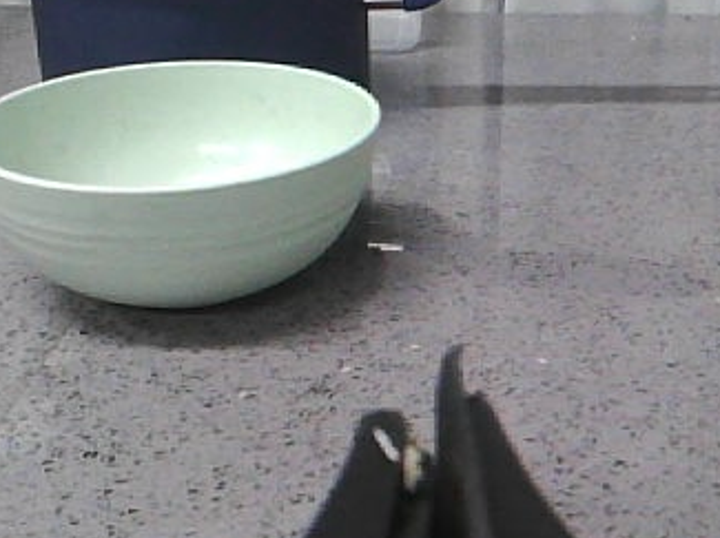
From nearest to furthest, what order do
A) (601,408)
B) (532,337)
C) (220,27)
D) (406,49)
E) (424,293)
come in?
(601,408), (532,337), (424,293), (220,27), (406,49)

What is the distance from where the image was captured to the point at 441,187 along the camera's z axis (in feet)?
1.48

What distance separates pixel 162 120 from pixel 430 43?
11.20 inches

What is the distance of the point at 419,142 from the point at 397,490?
415 millimetres

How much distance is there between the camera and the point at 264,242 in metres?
0.33

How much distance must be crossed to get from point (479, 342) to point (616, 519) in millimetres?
88

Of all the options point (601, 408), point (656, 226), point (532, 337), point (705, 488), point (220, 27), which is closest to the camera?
point (705, 488)

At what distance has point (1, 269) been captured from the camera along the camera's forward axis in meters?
0.39

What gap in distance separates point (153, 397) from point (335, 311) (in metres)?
0.07

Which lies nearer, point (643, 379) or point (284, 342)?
point (643, 379)

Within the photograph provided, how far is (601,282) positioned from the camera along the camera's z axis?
37.0 centimetres

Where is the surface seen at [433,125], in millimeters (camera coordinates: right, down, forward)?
(35, -70, 524)

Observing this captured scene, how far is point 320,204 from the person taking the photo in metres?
0.33

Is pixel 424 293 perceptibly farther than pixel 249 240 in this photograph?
Yes

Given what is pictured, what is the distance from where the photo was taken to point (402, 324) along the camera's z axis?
1.139 feet

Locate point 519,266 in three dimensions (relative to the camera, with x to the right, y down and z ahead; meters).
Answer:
(0.056, -0.001, 0.382)

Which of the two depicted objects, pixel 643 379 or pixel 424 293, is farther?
pixel 424 293

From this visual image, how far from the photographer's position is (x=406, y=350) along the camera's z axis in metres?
0.33

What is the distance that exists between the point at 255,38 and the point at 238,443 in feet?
0.73

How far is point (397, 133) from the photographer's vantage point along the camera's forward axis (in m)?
0.51

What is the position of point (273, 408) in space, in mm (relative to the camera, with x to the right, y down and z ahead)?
(-24, 38, 307)

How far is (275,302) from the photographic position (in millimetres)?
364

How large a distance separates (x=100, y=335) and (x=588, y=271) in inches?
6.45
